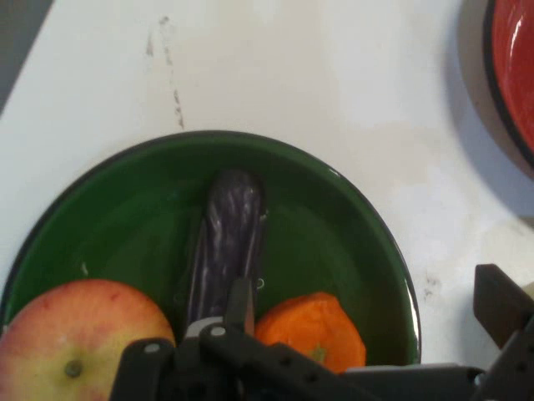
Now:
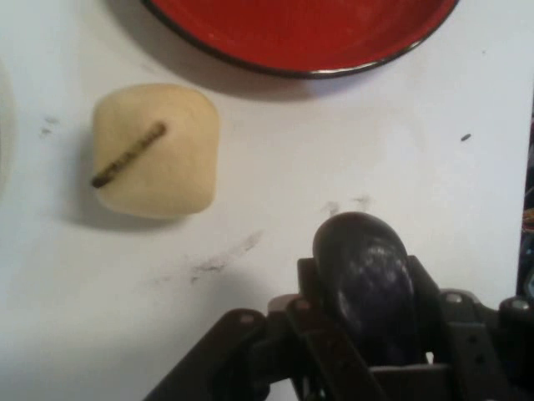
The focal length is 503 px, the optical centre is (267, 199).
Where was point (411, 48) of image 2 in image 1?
out of view
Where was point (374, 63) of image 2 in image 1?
out of view
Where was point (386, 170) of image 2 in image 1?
out of view
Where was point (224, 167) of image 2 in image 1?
out of view
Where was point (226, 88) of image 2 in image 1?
out of view
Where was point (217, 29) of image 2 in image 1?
out of view
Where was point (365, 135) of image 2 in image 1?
out of view
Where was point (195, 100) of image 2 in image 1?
out of view
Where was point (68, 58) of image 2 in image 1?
[441, 218]
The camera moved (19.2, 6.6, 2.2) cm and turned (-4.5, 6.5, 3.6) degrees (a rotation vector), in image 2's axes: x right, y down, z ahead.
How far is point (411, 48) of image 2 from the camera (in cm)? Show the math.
In image 1: out of view, so can't triangulate
Depth ≈ 30.5 cm
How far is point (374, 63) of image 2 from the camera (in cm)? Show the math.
In image 1: out of view, so can't triangulate
Depth ≈ 29.9 cm
